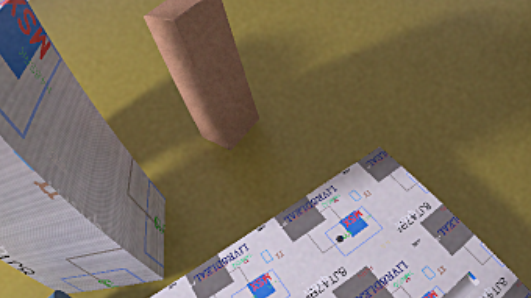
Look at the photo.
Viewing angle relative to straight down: 42°
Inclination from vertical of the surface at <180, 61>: 0°
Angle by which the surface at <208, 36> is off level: 90°
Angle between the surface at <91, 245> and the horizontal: 90°
